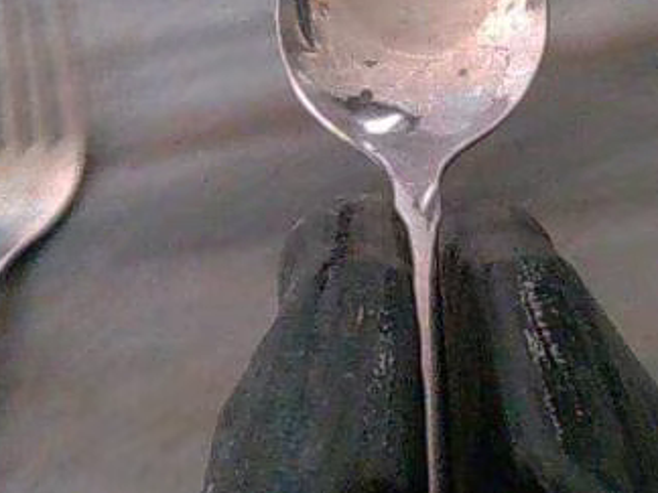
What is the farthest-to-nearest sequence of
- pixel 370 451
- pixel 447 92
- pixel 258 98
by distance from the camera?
pixel 258 98, pixel 447 92, pixel 370 451

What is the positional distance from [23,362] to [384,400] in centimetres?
8.9

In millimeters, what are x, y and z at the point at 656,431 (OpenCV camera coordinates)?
(26, 15, 67)

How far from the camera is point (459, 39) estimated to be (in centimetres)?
12.3

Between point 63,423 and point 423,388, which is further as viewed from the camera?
point 63,423

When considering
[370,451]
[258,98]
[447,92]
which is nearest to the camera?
[370,451]

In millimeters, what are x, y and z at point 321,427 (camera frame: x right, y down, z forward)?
(0, 14, 63)

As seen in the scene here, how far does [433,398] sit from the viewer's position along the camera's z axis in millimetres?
83

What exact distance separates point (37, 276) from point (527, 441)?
0.107m

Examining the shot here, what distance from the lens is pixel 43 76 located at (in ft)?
0.593

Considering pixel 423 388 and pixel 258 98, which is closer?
pixel 423 388

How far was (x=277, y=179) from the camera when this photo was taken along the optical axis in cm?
14.8

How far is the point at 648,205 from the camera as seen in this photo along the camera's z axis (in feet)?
0.424

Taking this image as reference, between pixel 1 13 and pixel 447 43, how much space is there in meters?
0.130

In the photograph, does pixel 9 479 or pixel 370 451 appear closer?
pixel 370 451

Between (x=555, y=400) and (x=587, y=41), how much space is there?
108 millimetres

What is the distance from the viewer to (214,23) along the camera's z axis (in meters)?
0.181

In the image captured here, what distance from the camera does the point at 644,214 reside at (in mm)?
129

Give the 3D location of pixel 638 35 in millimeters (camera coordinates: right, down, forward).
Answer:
(59, -40, 153)

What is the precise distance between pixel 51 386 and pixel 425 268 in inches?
2.62

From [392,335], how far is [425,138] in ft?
0.177

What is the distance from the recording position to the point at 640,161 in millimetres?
135

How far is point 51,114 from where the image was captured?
0.561 ft
